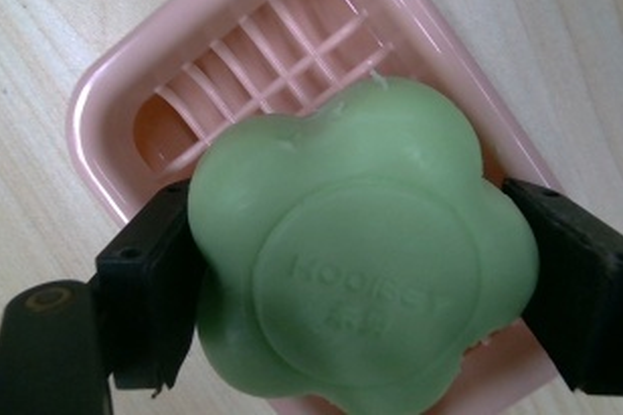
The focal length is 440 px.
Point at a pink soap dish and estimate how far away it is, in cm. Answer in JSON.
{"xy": [306, 15], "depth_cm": 11.7}
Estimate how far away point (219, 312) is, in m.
0.073
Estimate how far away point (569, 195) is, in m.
0.129
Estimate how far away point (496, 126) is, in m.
0.095
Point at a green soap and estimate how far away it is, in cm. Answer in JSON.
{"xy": [369, 247], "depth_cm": 6.6}
